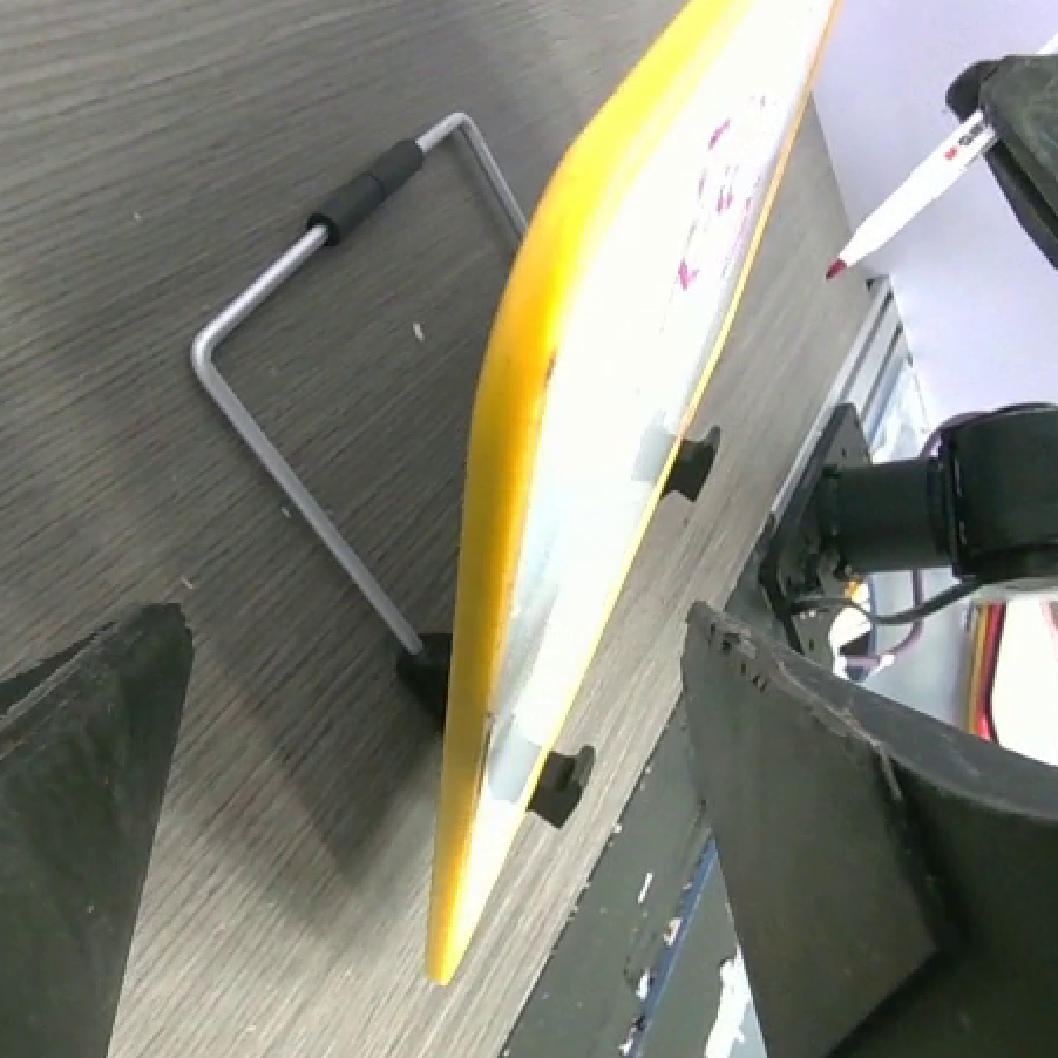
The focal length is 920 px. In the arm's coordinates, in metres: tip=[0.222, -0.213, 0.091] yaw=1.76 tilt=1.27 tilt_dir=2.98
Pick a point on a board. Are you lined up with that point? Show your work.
Board: at (695, 99)
Going straight down, the gripper lands at: (160, 655)
Error right in the image ≈ -0.035 m (as if seen from straight overhead; perspective puts the point's pixel right of the landing spot)
Error up in the image ≈ 0.044 m
Image right, in the arm's axes = (cos(yaw), sin(yaw)) = (cos(1.76), sin(1.76)) = (-0.188, 0.982)
Image up, in the arm's axes = (-sin(yaw), cos(yaw)) = (-0.982, -0.188)
Move = error right × image right + error up × image up = -0.035 × (-0.188, 0.982) + 0.044 × (-0.982, -0.188) = (-0.037, -0.043) m
Target = tip + move = (0.222, -0.213) + (-0.037, -0.043) = (0.185, -0.256) m
Length of the move = √((-0.037)² + (-0.043)²) = 0.057 m
Lined up (within 0.02 m)? 0.057 ≥ 0.02, so no
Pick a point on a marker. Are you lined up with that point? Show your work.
Marker: at (925, 174)
Going straight down, the gripper lands at: (160, 655)
Error right in the image ≈ 0.155 m
Error up in the image ≈ 0.140 m
Image right, in the arm's axes = (cos(yaw), sin(yaw)) = (cos(1.76), sin(1.76)) = (-0.188, 0.982)
Image up, in the arm's axes = (-sin(yaw), cos(yaw)) = (-0.982, -0.188)
Move = error right × image right + error up × image up = 0.155 × (-0.188, 0.982) + 0.140 × (-0.982, -0.188) = (-0.167, 0.126) m
Target = tip + move = (0.222, -0.213) + (-0.167, 0.126) = (0.055, -0.087) m
Length of the move = √((-0.167)² + 0.126²) = 0.209 m
Lined up (within 0.02 m)? 0.209 ≥ 0.02, so no
